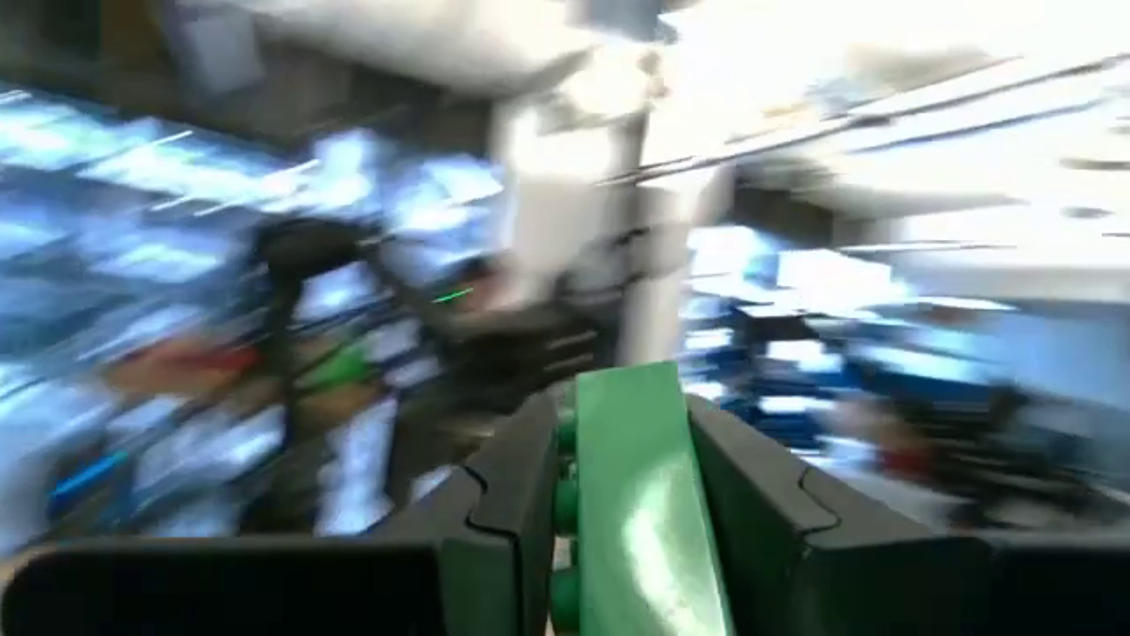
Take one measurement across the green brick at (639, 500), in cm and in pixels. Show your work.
True span ≈ 1.8 cm
Endpoints: (579, 502), (704, 498)
Apparent span = √((704 − 579)² + (502 − 498)²) = 125 px
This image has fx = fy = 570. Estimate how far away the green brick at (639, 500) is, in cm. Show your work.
Distance = focal length × true span / apparent span = 570 × 1.8 / 125 = 8.2 cm
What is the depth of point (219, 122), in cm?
292.9
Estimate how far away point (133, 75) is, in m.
2.768
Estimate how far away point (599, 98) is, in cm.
354.0
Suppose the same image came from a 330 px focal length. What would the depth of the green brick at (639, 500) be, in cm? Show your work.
Distance = focal length × true span / apparent span = 330 × 1.8 / 125 = 4.8 cm
